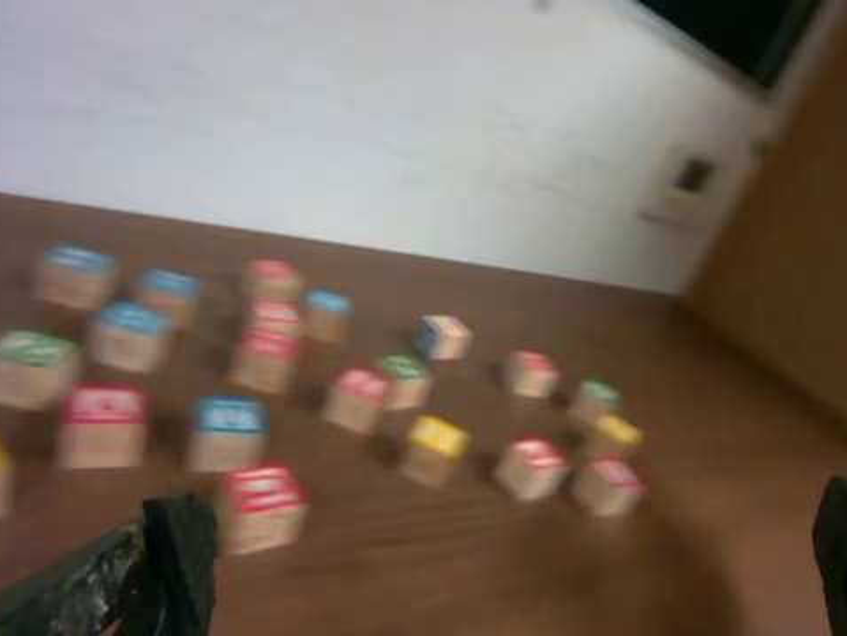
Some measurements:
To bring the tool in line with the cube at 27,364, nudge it left.
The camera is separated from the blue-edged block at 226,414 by 32 centimetres.
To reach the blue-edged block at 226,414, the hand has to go left.
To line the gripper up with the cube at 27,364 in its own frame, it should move 25 centimetres left and 8 centimetres down.
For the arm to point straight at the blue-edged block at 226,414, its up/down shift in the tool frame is 12 centimetres down.
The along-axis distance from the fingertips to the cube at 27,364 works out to 19 centimetres.
